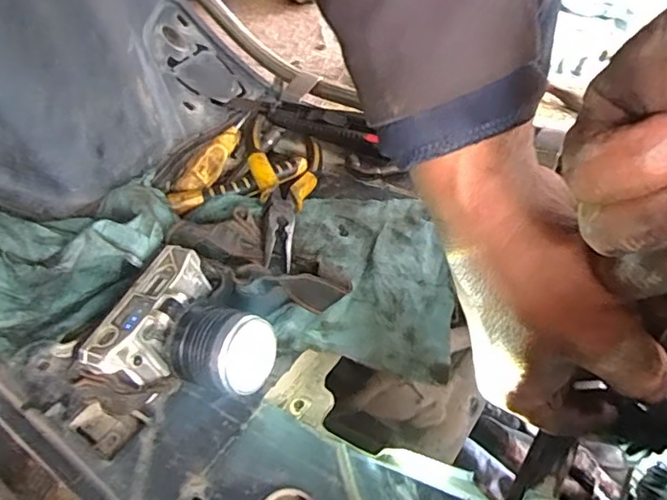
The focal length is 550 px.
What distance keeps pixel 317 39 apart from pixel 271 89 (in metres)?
0.874

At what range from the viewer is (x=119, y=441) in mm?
311

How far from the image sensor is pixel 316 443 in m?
0.275

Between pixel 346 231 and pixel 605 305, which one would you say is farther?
pixel 346 231

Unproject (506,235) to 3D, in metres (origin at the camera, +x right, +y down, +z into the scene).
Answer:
(0.064, -0.005, 0.203)

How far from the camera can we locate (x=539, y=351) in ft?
0.672

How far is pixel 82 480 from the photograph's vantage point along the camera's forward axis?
11.05 inches

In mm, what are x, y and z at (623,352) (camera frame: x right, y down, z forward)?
(101, 36, 192)

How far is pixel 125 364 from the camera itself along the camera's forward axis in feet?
0.929

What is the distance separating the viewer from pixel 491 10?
0.652ft

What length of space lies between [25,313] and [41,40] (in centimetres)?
19.3

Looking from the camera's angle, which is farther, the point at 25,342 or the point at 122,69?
the point at 122,69

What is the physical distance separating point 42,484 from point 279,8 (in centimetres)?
130.4

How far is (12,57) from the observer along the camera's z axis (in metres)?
0.373

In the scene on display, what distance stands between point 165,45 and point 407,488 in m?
0.488

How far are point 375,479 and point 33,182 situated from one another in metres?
0.337

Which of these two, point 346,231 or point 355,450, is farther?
point 346,231

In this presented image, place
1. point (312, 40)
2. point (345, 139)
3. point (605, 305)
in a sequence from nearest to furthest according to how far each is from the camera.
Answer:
point (605, 305), point (345, 139), point (312, 40)

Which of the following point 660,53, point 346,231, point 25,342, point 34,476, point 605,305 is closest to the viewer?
point 660,53

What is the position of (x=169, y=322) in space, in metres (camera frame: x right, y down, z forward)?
(-0.087, 0.038, 0.287)

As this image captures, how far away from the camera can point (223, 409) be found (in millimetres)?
301

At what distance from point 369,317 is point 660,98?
22.3 centimetres

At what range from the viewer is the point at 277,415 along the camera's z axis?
294 mm
